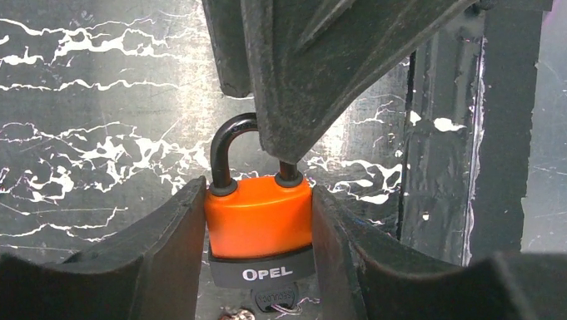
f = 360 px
What's the as-the-crow-flies distance from the table at [43, 71] to the spot at [145, 51] (cm)? Round it.
=> roughly 10 cm
i need the depth for the table at [43, 71]
Give it in cm. Round it.
=> roughly 31 cm
Would you say the spot at [489, 1] lies more than 10 cm from where the camera is?
=> yes
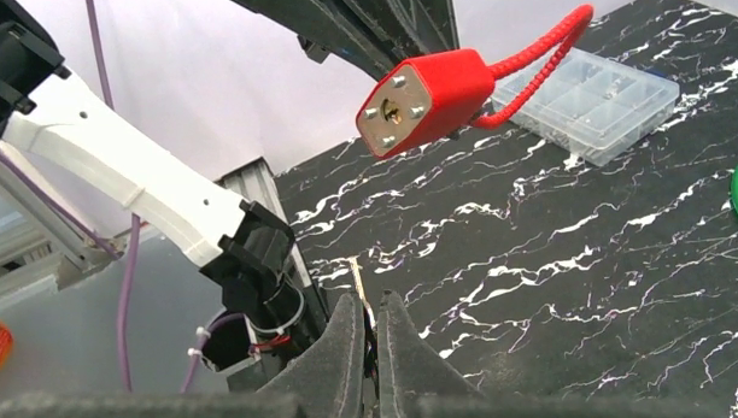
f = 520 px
What's the as-the-crow-flies distance from the spot at [3, 72] to the spot at [121, 340] (cm)? Round it.
=> roughly 36 cm
i need the depth for the spot at [121, 340]
Give it in cm. Round it.
=> roughly 64 cm
Would you say the spot at [310, 223] lies more than 50 cm from where the camera is?
=> yes
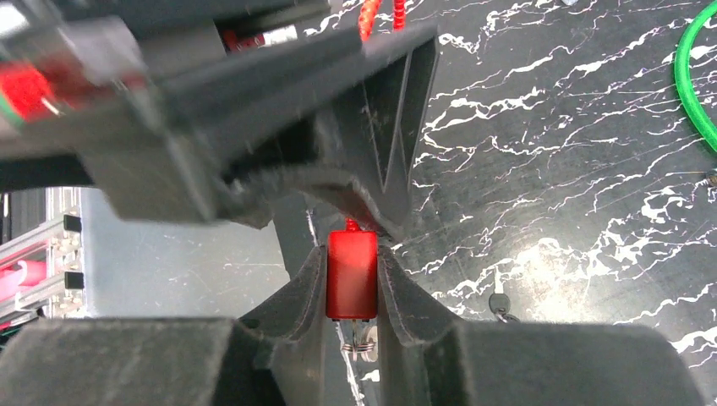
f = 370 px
What's the as-the-crow-flies distance from the spot at [539, 153] to the red padlock at [352, 275] (cm)? Round it.
=> roughly 40 cm
i need the depth for the red padlock at [352, 275]
Give it in cm. Round it.
=> roughly 13 cm
Would you say the spot at [307, 222] lies more than 100 cm from where the camera is?
=> no
